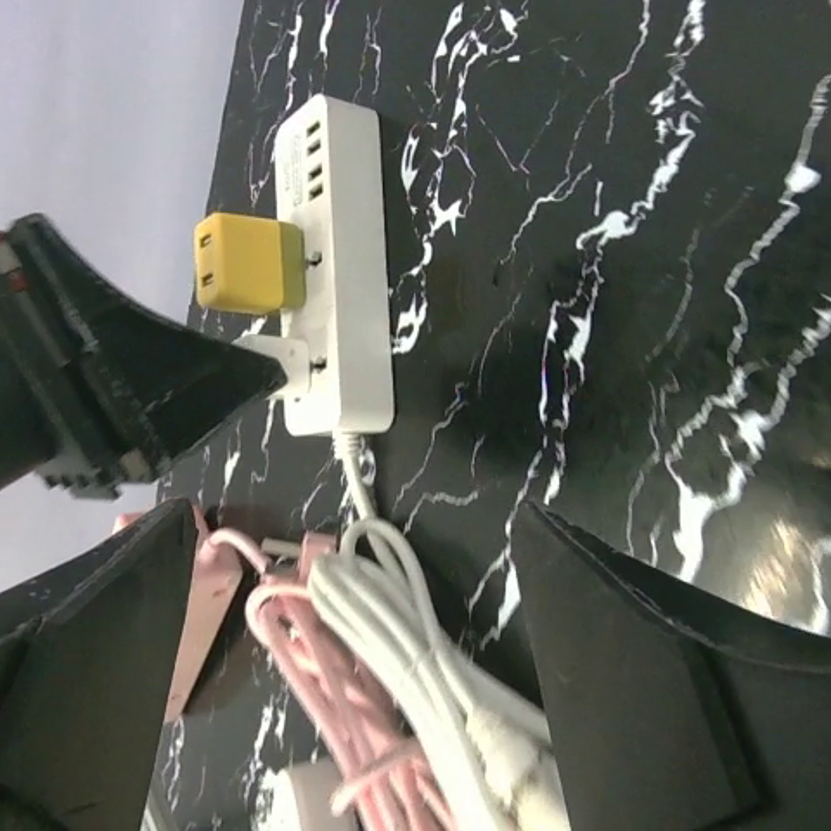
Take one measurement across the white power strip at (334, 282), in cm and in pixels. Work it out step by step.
Real size ≈ 15.6 cm
Edges: (327, 97), (340, 431)
Size in the image = √((340 − 327)² + (431 − 97)²) = 334 px
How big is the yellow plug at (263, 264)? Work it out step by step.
Real size ≈ 5.0 cm
Edges: (196, 264), (305, 264)
Size in the image = 305 − 196 = 109 px
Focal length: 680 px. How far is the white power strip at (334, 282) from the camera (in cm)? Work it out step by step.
Depth = focal length × real size / size in the image = 680 × 15.6 / 334 = 31.8 cm
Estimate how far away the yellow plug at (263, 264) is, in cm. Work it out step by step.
Depth = focal length × real size / size in the image = 680 × 5.0 / 109 = 31.2 cm
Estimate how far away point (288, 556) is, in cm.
37.5
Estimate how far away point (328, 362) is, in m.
0.308
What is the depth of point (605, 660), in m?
0.092
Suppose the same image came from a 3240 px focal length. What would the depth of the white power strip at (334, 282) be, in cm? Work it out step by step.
Depth = focal length × real size / size in the image = 3240 × 15.6 / 334 = 151.3 cm
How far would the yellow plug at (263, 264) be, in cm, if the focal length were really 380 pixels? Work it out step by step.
Depth = focal length × real size / size in the image = 380 × 5.0 / 109 = 17.4 cm
